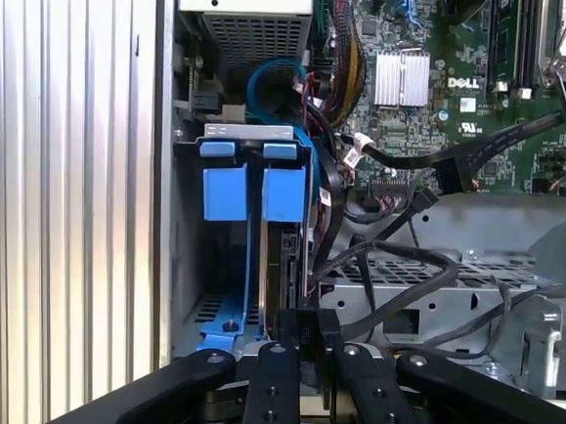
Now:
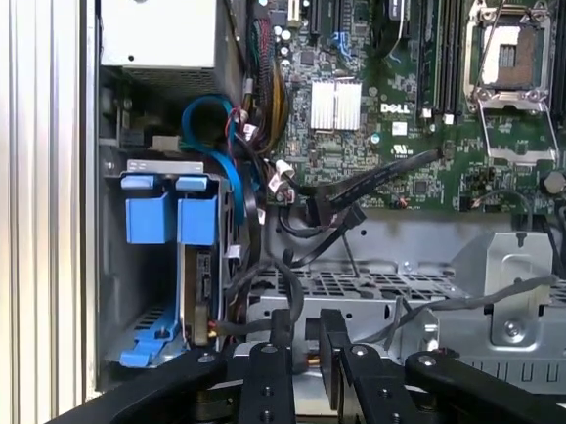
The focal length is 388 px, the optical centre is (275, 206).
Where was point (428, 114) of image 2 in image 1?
[504, 88]
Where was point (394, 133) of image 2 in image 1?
[462, 110]
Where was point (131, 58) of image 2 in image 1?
[214, 2]
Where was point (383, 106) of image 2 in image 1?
[451, 80]
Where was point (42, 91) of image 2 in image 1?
[76, 65]
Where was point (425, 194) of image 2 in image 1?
[495, 176]
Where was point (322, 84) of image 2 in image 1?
[387, 56]
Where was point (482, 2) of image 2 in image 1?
out of view
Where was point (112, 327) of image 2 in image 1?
[177, 319]
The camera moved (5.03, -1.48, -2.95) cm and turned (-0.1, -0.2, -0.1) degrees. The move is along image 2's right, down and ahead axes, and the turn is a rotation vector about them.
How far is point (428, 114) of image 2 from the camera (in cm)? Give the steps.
Match in image 1: (504, 88)
Lens distortion: small
Without the rotation = (504, 88) rotated by (0.1, 0.2, 0.1) degrees = (506, 87)
Shift in x = 506 - 428 = 78 px
Pixels from centre = 506 - 275 = 231 px
Depth = (focal length · move right - pixels from centre · move ahead) / shift = (388 · 5.03 - 231 · (-2.95)) / 78 = (1951.64 - (-681.45)) / 78 = 2633.09 / 78 = 33.8 cm
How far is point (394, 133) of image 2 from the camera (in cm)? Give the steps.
Match in image 1: (462, 110)
Lens distortion: small
Without the rotation = (462, 110) rotated by (0.1, 0.2, 0.1) degrees = (464, 109)
Shift in x = 464 - 394 = 70 px
Pixels from centre = 464 - 275 = 189 px
Depth = (focal length · move right - pixels from centre · move ahead) / shift = (388 · 5.03 - 189 · (-2.95)) / 70 = (1951.64 - (-557.55)) / 70 = 2509.19 / 70 = 35.8 cm
